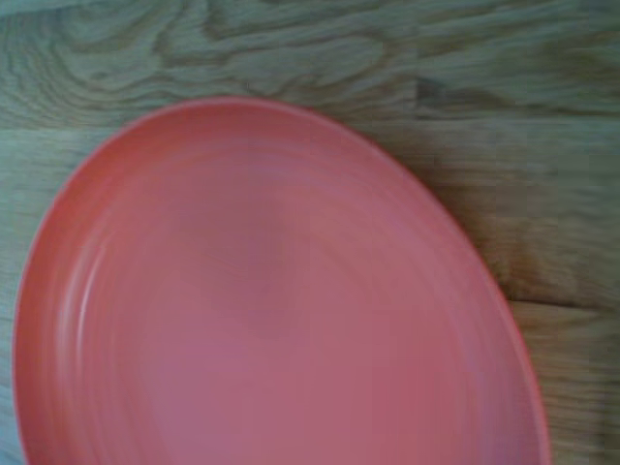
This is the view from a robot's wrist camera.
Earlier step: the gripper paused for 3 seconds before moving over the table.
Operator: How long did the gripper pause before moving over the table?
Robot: 3 seconds
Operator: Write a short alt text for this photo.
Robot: A coral-pink plate sits on a wooden surface, seen from above.
Operator: How far off is the point at 325,439 from whoever took this picture?
Robot: 192 millimeters or so.
Operator: Okay, the coral-pink plate at 261,300 versus the point at 367,170: which one's closer to the camera?
Robot: The point at 367,170 is nearer.
Operator: Guess how far the point at 413,337 is from the lens.
Robot: The depth is 176 millimeters.
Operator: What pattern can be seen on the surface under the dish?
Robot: It has a wavy wood grain with visible seams between the boards.
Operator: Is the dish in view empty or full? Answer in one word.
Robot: Empty
